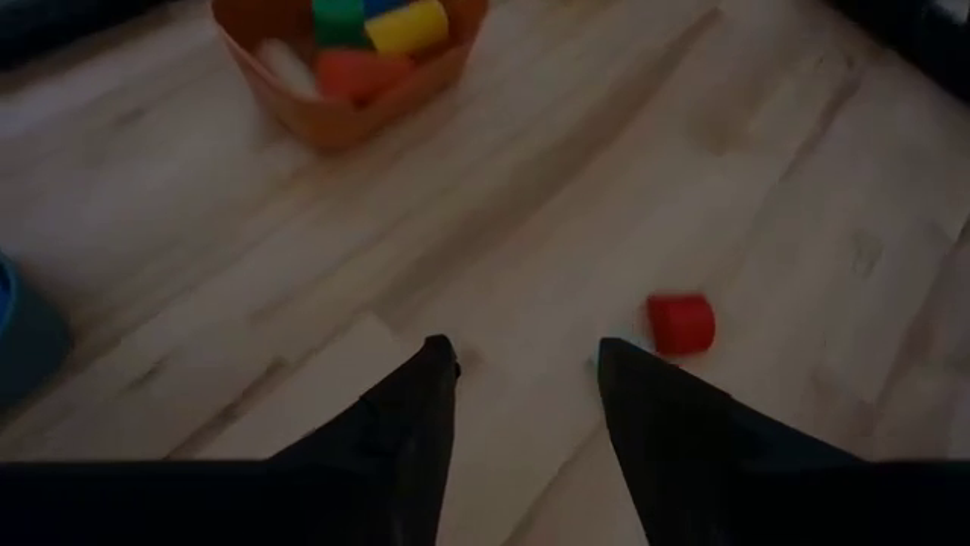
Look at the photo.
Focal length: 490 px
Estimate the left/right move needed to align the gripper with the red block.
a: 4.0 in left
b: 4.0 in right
b
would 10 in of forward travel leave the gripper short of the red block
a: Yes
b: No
b
